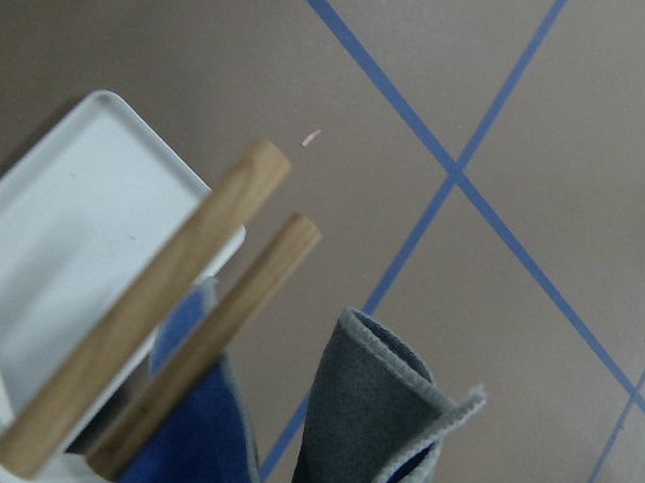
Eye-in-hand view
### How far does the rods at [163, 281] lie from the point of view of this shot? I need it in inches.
Estimated at 8.2 inches.

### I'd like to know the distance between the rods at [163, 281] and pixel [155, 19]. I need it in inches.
It comes to 5.6 inches.

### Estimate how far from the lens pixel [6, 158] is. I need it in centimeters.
Pixel [6, 158] sits about 25.2 centimeters away.

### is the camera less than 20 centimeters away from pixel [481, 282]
nope

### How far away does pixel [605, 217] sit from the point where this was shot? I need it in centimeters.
Looks like 50.7 centimeters.

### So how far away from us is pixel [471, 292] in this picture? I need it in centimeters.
That's 42.6 centimeters.

